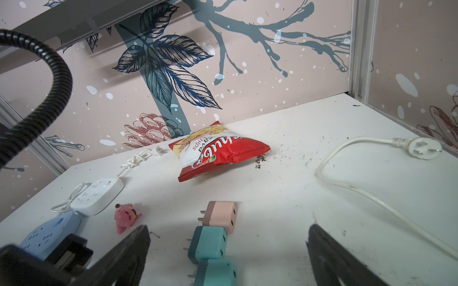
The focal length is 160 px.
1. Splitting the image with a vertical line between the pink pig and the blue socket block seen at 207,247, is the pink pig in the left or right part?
Left.
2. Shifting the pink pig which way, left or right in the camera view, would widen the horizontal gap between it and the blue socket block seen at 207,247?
Left.
